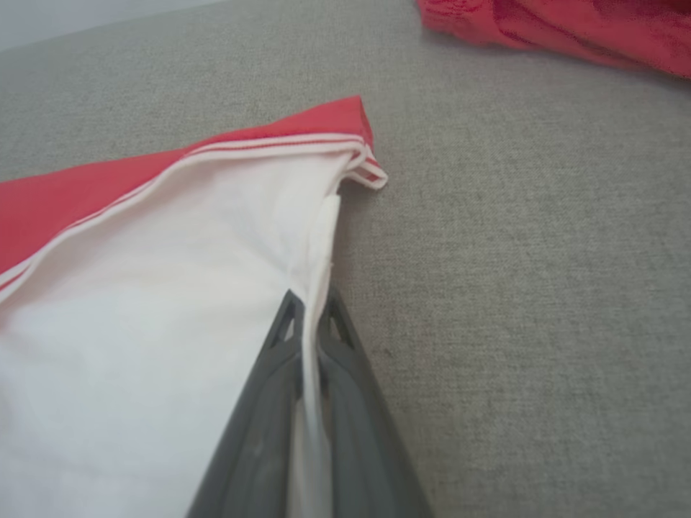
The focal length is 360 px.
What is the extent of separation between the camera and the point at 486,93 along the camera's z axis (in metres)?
0.165

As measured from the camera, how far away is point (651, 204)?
0.426ft

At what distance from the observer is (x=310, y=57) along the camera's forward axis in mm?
194

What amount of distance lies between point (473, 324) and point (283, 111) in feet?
0.420

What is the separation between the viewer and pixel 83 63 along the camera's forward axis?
21.9 cm

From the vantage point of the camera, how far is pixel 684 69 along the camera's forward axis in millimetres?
152

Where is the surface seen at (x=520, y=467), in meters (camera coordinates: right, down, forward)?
(0.046, 0.055, 0.095)

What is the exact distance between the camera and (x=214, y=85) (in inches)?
7.33

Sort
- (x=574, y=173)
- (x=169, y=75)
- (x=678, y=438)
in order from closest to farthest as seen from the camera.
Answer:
(x=678, y=438) < (x=574, y=173) < (x=169, y=75)

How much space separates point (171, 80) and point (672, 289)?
243 mm

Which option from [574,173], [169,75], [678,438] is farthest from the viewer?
[169,75]

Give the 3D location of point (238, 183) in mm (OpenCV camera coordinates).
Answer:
(-37, -26, 122)

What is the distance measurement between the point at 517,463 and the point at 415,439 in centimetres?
2.7

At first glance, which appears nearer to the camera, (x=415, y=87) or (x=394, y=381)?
(x=394, y=381)

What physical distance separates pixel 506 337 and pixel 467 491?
0.143 ft

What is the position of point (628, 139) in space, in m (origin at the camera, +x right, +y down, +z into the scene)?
(0.113, -0.048, 0.145)

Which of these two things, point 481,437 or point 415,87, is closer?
point 481,437

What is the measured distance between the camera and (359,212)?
0.134m

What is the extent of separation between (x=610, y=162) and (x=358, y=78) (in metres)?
0.116

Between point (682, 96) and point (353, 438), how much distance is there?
20.4cm

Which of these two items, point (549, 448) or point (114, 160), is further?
point (114, 160)

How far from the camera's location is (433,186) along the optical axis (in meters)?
0.139

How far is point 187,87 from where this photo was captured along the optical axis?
189 mm
